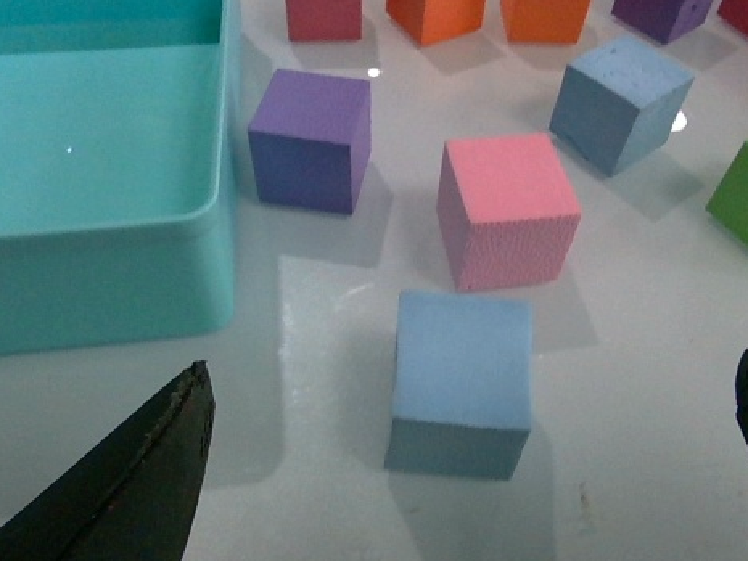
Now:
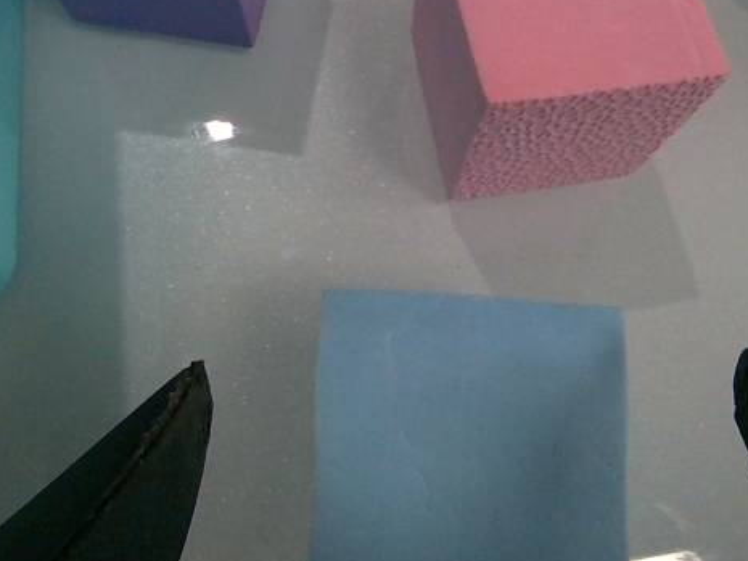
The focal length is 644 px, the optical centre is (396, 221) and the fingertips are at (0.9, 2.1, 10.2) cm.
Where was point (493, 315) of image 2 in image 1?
[474, 304]
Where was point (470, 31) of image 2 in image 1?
[463, 195]
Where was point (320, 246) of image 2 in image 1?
[387, 313]
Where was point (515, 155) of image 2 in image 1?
[488, 257]
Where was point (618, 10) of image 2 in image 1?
[530, 187]
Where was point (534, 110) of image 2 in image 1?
[492, 228]
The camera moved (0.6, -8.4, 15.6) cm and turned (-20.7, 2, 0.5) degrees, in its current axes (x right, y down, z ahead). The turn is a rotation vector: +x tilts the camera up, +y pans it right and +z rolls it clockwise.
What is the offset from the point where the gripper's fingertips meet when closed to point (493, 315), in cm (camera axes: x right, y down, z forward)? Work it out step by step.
Match in image 1: (474, 304)
Lens distortion: small
With the camera's turn undone = (474, 304) rotated by (20.7, -2, -0.5) degrees = (452, 68)
Parallax in y = 68 - 315 = -247 px
Pixels from centre = 68 - 221 = -153 px
Depth = (focal length * move down - pixels from centre * move ahead) / parallax = (644 * (-8.4) - (-153) * 15.6) / (-247) = (-5409.6 - (-2386.8)) / (-247) = -3022.8 / (-247) = 12.2 cm
Right of the camera = (x - centre x) * depth / focal length = (493 - 396) * 12.2 / 644 = 1.8 cm
Down from the camera = (y - centre y) * depth / focal length = (315 - 221) * 12.2 / 644 = 1.8 cm
From the fingertips = (right, down, depth) - fingertips = (1.8, 1.8, 12.2) - (0.9, 2.1, 10.2) = (0.9, -0.3, 2.0) cm
If I closed now, would that point be between the fingertips? no
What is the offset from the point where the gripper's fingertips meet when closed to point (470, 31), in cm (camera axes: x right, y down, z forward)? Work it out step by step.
Match in image 1: (463, 195)
Lens distortion: small
With the camera's turn undone = (463, 195) rotated by (20.7, -2, -0.5) degrees = (444, -53)
Parallax in y = -53 - 31 = -84 px
Pixels from centre = -53 - 221 = -274 px
Depth = (focal length * move down - pixels from centre * move ahead) / parallax = (644 * (-8.4) - (-274) * 15.6) / (-84) = (-5409.6 - (-4274.4)) / (-84) = -1135.2 / (-84) = 13.5 cm
Right of the camera = (x - centre x) * depth / focal length = (470 - 396) * 13.5 / 644 = 1.6 cm
Down from the camera = (y - centre y) * depth / focal length = (31 - 221) * 13.5 / 644 = -4.0 cm
From the fingertips = (right, down, depth) - fingertips = (1.6, -4.0, 13.5) - (0.9, 2.1, 10.2) = (0.7, -6.1, 3.3) cm
If I closed now, would that point be between the fingertips? no
